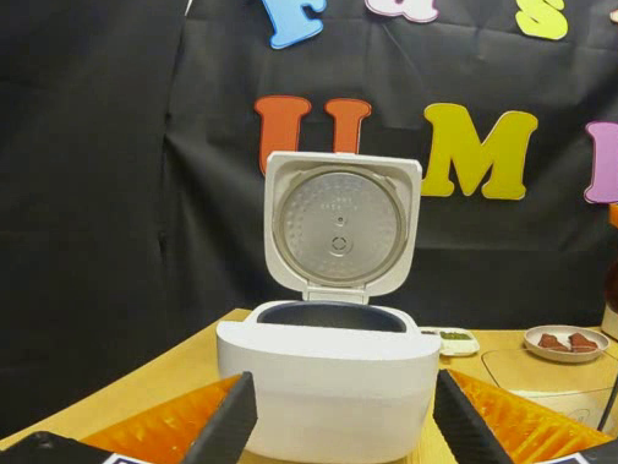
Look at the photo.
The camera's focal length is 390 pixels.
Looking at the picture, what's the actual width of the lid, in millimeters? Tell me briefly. About 227 mm across.
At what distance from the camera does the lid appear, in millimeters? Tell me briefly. Estimated at 575 mm.
